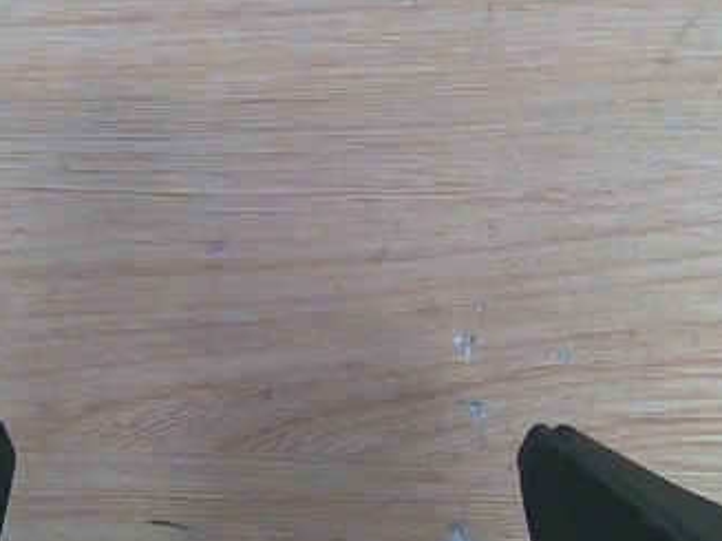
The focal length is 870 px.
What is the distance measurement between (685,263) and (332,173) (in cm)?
8.1

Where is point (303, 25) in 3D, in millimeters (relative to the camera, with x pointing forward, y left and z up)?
(220, 15, 60)

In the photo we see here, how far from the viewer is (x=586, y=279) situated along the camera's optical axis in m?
0.20

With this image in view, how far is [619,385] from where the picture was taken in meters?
0.19

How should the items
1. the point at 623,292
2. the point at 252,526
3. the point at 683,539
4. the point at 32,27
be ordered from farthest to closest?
1. the point at 32,27
2. the point at 623,292
3. the point at 252,526
4. the point at 683,539

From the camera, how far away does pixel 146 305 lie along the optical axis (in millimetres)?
193

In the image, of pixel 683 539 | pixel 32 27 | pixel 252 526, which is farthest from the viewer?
pixel 32 27

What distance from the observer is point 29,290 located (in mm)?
194

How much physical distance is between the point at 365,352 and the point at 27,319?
77 millimetres

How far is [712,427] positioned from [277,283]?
0.10 metres

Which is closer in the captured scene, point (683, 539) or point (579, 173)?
point (683, 539)

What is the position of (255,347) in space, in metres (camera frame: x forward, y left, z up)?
(0.191, 0.024, -0.017)

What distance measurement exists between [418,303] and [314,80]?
0.202 feet

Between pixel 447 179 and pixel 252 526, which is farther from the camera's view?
pixel 447 179

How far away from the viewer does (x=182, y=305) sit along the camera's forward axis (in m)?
0.19

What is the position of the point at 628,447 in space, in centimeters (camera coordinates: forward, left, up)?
(18.6, -5.5, -3.7)

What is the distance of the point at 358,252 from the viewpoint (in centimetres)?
19.9

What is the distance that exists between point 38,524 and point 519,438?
0.342 ft

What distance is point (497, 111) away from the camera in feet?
0.70

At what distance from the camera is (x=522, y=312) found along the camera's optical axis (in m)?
0.20

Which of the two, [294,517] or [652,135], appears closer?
[294,517]

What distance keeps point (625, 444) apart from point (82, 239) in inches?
5.06

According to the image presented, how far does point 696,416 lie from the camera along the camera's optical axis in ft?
0.62
